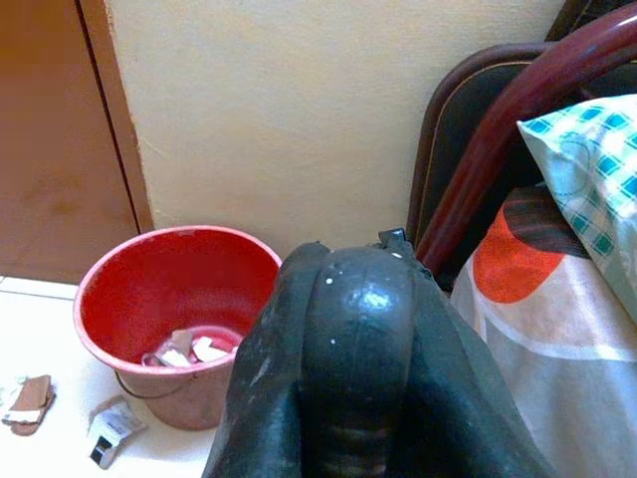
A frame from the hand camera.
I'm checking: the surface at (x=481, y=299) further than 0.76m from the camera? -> no
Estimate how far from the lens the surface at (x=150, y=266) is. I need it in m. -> roughly 0.678m
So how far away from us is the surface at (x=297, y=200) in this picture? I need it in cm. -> roughly 67.1cm
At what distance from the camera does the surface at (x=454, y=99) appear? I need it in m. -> roughly 0.473m
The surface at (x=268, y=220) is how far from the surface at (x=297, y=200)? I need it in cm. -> roughly 7.4cm
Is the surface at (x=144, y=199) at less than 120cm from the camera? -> yes
